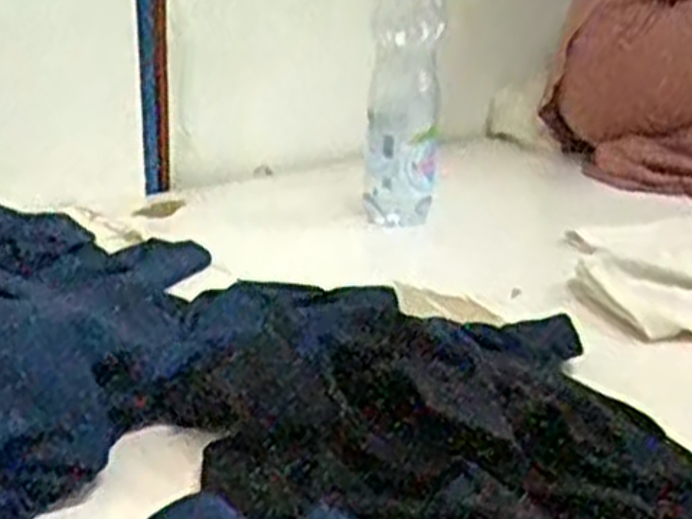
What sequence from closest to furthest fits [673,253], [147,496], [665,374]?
[147,496]
[665,374]
[673,253]

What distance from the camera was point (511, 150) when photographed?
1.65 meters

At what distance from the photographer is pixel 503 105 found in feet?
5.79

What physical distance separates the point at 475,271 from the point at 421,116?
0.29m

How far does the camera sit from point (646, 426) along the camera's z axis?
2.503ft

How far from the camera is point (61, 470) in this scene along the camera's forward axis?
71.1 cm

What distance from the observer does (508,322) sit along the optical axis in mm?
1002

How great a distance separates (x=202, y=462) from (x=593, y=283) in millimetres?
458

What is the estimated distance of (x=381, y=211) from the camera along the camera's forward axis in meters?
1.32

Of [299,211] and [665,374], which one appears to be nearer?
[665,374]

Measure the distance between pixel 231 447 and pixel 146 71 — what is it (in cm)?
77.4

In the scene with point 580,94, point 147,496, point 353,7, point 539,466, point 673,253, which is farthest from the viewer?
point 580,94

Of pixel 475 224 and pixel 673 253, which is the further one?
pixel 475 224

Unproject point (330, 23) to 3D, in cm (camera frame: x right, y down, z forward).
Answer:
(-1.9, -29.1, 134.0)

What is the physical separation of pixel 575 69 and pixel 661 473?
0.92m

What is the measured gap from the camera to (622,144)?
5.030 ft

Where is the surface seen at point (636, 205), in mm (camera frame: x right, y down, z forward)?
(387, -72, 1450)

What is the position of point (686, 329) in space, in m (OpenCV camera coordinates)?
(0.301, 0.062, 0.960)

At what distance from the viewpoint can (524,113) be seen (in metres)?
1.73

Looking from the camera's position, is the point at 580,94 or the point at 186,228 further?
the point at 580,94

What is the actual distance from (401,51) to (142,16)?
13.27 inches

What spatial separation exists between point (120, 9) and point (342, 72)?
0.28 meters

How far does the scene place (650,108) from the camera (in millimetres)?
1369
